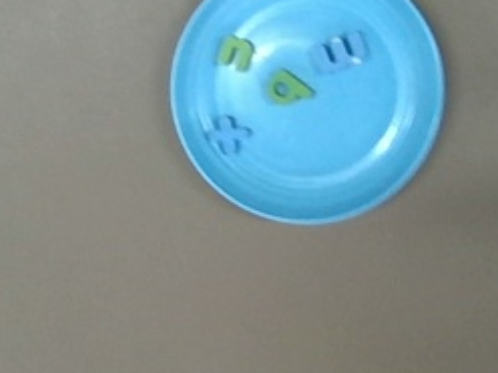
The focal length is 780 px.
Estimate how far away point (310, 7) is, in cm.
58.0
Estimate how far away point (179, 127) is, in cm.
59.0
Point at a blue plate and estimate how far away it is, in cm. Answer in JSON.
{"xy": [308, 71], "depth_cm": 58.9}
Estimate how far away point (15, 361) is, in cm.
66.2
